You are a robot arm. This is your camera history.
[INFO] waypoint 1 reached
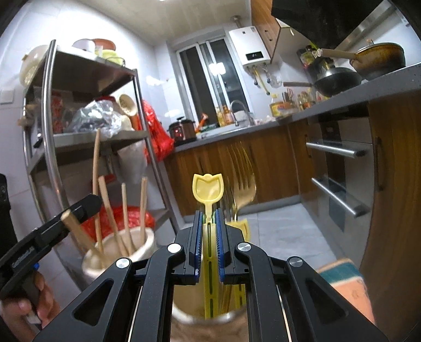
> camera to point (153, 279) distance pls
Approximately 0.056 m
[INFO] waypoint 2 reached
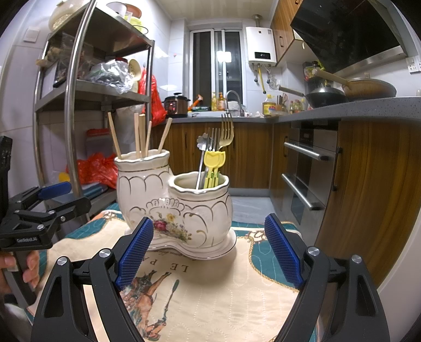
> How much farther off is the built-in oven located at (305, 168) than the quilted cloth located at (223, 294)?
Approximately 0.586 m
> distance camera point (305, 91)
Approximately 1.534 m
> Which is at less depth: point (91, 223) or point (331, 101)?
Point (91, 223)
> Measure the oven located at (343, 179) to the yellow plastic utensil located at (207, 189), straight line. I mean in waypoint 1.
Approximately 0.673 m
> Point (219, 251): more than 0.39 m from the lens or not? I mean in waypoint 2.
No
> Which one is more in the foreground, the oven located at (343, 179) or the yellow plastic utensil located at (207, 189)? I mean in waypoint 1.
The yellow plastic utensil
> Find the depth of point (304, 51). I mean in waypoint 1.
Approximately 1.201 m
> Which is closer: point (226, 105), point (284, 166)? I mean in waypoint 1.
Point (284, 166)
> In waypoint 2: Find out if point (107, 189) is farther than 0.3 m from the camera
Yes
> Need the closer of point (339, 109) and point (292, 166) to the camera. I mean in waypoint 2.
Point (339, 109)
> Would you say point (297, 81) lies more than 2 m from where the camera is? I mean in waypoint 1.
No
